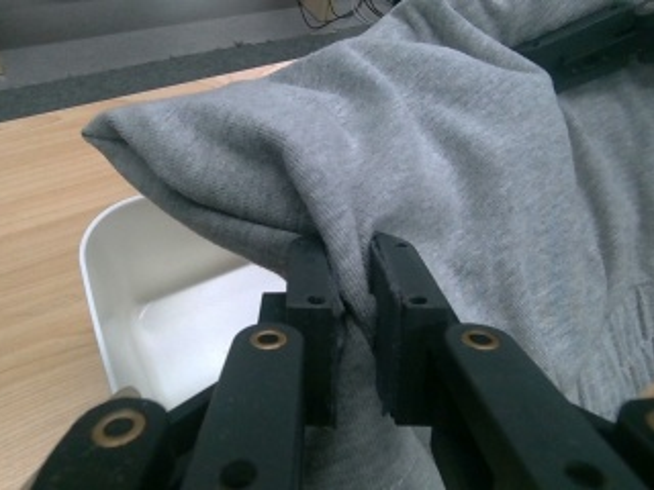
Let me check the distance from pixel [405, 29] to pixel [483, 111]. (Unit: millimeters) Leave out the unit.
54
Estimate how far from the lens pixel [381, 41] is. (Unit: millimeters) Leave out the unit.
155
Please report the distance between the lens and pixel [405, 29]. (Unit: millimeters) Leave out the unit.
175
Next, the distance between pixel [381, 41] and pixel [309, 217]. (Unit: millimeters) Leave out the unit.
84
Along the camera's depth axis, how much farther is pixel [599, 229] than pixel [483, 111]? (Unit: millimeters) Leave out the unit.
40
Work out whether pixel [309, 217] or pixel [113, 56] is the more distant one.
pixel [113, 56]
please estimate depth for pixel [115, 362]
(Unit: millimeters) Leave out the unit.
205
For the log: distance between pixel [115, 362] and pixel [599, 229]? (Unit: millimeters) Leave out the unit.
222
